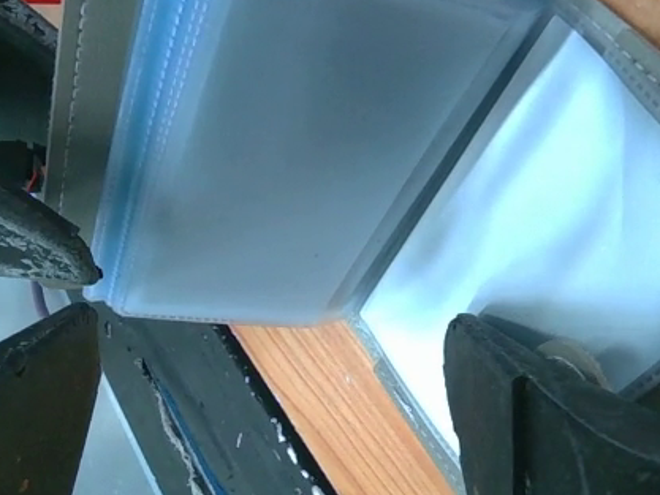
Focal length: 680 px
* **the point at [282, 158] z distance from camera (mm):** 131
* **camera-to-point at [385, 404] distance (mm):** 186
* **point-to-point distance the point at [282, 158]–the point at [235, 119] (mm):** 14
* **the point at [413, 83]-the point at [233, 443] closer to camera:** point at [413, 83]
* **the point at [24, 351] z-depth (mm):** 115
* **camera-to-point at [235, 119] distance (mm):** 122
